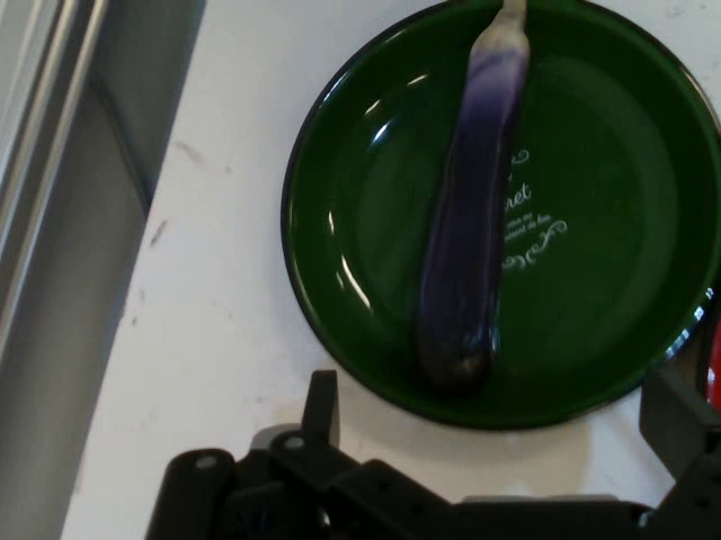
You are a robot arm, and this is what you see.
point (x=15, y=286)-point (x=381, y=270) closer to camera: point (x=381, y=270)
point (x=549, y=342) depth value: 35.7 centimetres
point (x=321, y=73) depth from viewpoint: 42.1 centimetres
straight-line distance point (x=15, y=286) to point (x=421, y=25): 36.1 centimetres
